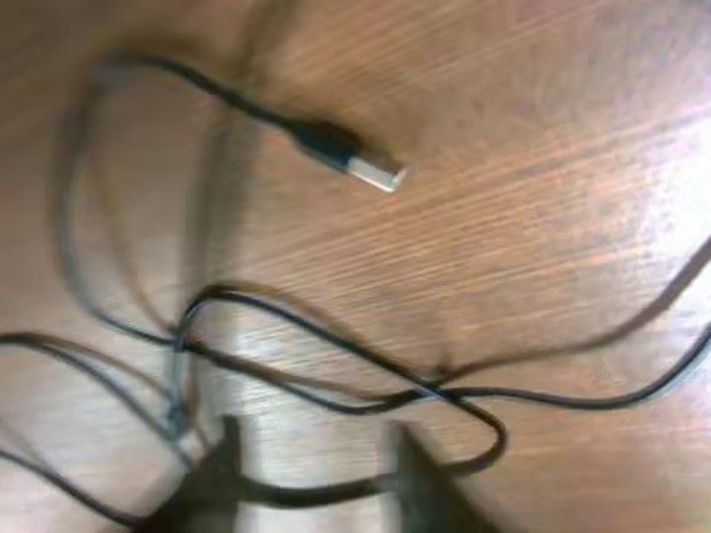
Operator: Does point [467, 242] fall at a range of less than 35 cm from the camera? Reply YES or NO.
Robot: YES
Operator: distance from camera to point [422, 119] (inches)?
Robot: Its depth is about 5 in.
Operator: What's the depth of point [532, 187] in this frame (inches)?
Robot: Maybe 5 in.
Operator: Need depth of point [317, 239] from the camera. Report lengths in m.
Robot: I'd say 0.16 m.
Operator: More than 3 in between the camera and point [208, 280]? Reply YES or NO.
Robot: YES
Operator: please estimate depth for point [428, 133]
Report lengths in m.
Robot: Around 0.13 m.
